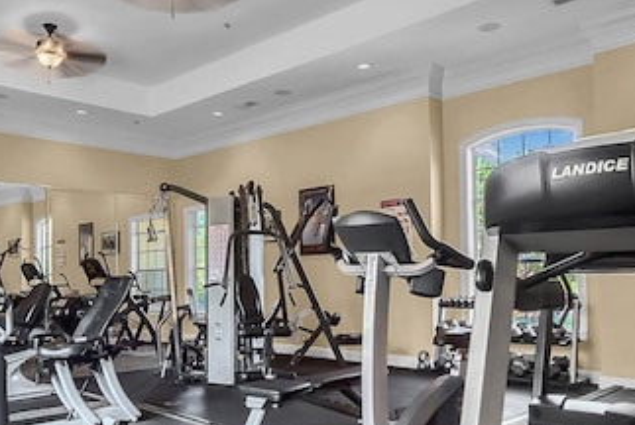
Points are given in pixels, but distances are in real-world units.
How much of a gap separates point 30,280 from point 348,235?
22.3 feet

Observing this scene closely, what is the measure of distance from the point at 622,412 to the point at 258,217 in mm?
3723

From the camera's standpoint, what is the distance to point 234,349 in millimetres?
5824

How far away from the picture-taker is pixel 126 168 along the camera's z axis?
31.8ft

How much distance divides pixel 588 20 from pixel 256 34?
10.8ft

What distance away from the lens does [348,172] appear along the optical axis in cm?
818

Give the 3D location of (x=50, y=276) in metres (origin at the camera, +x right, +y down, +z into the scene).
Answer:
(-3.90, 0.93, 8.37)

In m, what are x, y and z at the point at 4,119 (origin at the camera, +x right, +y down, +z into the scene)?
(-4.40, -1.31, 8.22)

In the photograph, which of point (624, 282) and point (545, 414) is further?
point (624, 282)

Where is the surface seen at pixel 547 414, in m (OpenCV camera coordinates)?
(1.48, 1.33, 4.07)

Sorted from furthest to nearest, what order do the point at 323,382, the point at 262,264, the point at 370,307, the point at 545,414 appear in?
1. the point at 262,264
2. the point at 545,414
3. the point at 323,382
4. the point at 370,307

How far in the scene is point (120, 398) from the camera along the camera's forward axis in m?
4.38

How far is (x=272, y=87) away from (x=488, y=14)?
2.72 metres

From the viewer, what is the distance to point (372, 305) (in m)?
2.41

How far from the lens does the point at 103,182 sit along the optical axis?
30.6ft

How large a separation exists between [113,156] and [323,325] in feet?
19.7

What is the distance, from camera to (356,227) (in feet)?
7.80

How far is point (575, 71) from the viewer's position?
6.78m

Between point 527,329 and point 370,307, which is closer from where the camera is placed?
point 370,307

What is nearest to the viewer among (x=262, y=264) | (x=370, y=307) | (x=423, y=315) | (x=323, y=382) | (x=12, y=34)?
(x=370, y=307)

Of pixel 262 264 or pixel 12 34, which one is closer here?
pixel 12 34

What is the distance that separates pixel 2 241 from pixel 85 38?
3.16 metres

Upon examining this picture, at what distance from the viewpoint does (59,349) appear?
4.13m
